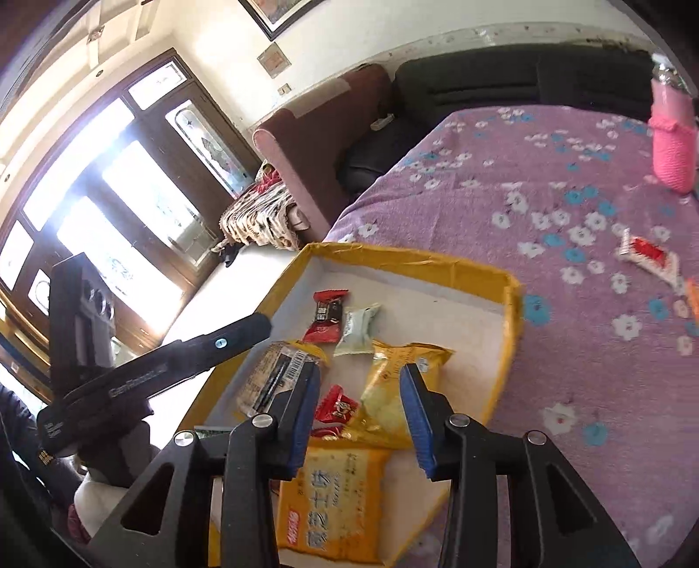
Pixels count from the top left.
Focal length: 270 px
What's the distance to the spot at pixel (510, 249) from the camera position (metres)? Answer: 0.216
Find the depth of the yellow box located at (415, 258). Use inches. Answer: 8.4
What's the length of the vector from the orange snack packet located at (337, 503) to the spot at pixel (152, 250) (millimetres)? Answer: 3004
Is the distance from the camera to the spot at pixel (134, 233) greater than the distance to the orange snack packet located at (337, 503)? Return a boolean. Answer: True
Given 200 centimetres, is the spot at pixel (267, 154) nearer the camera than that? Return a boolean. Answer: True
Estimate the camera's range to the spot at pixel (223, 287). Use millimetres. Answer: 2254
